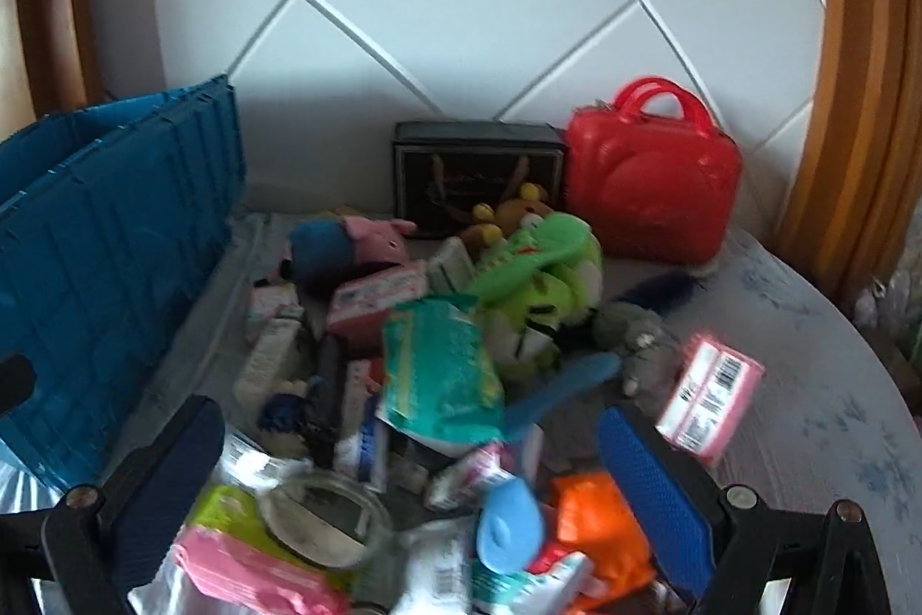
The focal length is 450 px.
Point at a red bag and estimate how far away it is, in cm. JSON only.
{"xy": [652, 182], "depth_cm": 60.7}
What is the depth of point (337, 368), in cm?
44.9
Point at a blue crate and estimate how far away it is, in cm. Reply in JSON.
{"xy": [74, 246], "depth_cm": 31.6}
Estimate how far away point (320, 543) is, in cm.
31.5
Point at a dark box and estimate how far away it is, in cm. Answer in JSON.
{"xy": [451, 165], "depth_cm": 69.9}
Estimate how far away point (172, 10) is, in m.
0.675
